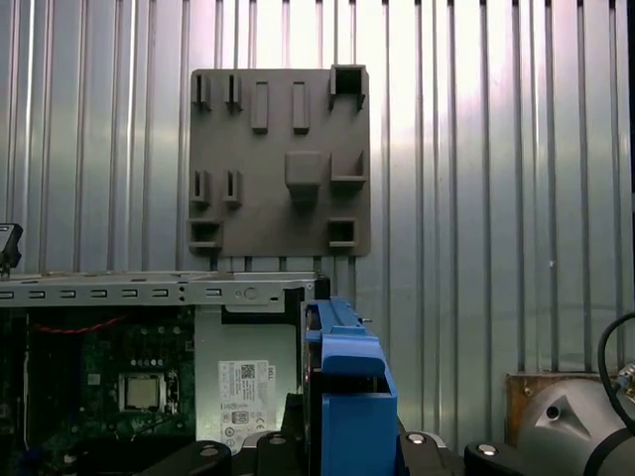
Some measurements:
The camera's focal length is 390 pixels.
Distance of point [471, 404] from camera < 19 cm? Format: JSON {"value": false}
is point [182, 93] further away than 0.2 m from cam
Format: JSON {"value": true}
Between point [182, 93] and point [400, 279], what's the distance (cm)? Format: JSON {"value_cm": 33.6}
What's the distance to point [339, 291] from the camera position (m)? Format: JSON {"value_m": 0.452}
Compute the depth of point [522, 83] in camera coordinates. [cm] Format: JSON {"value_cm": 46.8}
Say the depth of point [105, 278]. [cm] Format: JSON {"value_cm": 34.4}
